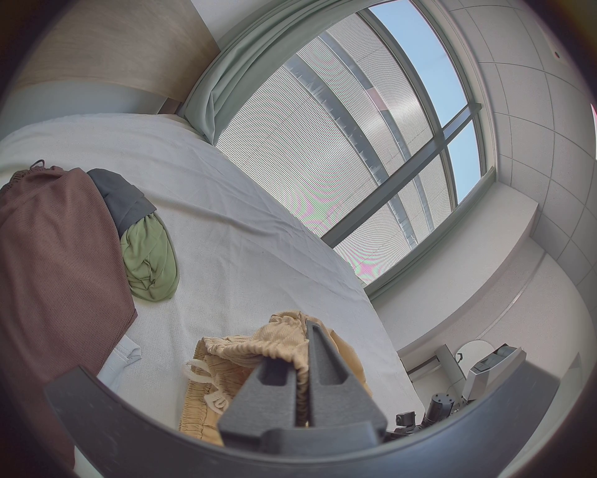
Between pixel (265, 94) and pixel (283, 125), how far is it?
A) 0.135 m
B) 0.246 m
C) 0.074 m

B

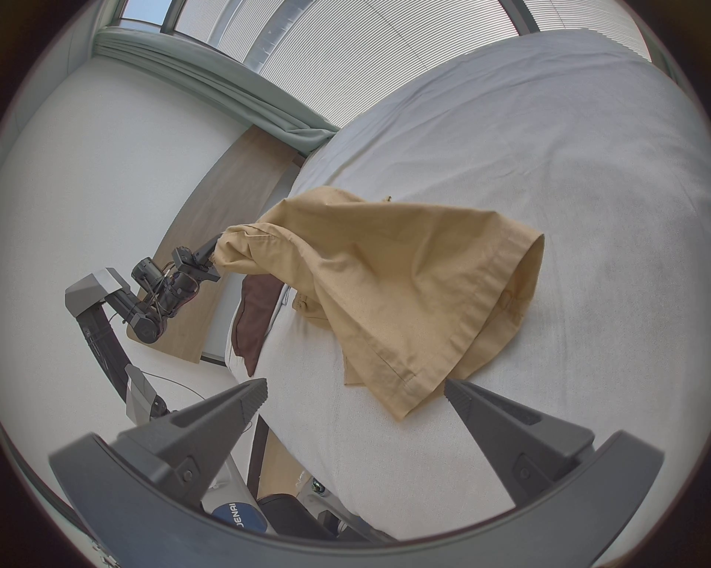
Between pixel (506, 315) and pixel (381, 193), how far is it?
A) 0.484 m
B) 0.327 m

B

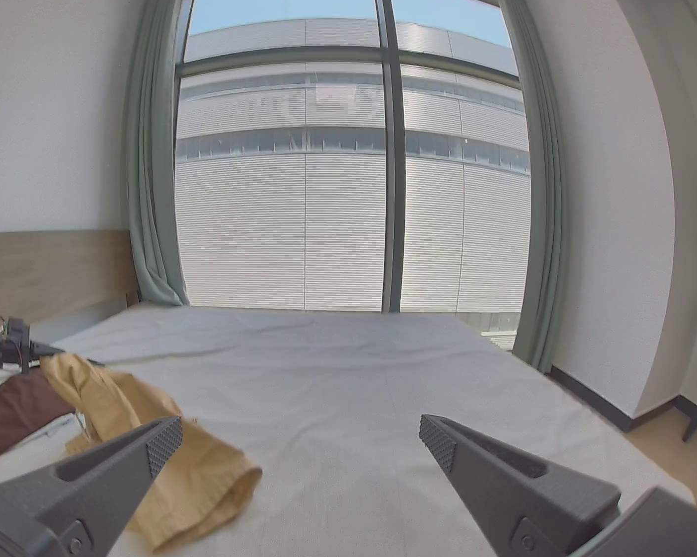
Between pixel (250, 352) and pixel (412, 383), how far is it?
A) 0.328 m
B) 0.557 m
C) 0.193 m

B

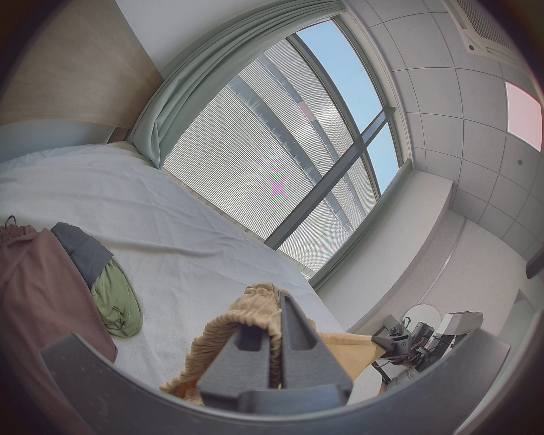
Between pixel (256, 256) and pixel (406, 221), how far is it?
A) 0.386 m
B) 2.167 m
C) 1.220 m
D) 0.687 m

B

